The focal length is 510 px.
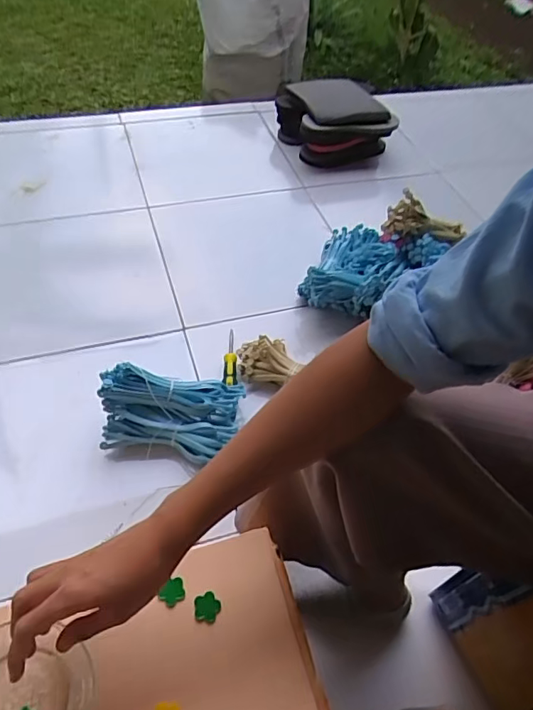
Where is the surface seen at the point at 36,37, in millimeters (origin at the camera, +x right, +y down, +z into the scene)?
(-973, -1346, 2145)

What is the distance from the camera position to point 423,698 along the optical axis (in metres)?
0.586

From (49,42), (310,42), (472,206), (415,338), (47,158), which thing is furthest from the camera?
(49,42)

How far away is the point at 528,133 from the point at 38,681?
1.770 metres

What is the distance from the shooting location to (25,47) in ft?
6.731

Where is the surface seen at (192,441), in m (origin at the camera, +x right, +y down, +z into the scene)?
(-0.109, 0.129, 0.750)

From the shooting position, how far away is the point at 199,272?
1.438 meters

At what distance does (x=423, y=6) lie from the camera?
188.8cm

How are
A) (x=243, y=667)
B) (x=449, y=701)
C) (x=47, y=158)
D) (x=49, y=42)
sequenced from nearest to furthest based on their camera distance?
(x=243, y=667)
(x=449, y=701)
(x=47, y=158)
(x=49, y=42)

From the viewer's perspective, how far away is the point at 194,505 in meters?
0.370

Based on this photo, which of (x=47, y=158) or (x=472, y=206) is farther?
(x=472, y=206)

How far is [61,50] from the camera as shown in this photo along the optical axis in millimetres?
2092

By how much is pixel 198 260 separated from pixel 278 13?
753mm

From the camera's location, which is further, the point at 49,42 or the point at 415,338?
the point at 49,42

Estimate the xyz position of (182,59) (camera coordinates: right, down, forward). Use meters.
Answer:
(-0.361, -1.265, 2.172)

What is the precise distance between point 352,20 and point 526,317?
2263mm

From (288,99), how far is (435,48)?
1.131 metres

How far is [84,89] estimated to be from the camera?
6.292ft

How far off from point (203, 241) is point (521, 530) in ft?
3.546

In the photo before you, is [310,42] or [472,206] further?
[310,42]

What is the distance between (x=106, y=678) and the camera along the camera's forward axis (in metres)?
0.402

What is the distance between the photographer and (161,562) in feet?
1.191

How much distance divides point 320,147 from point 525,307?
1.082 m
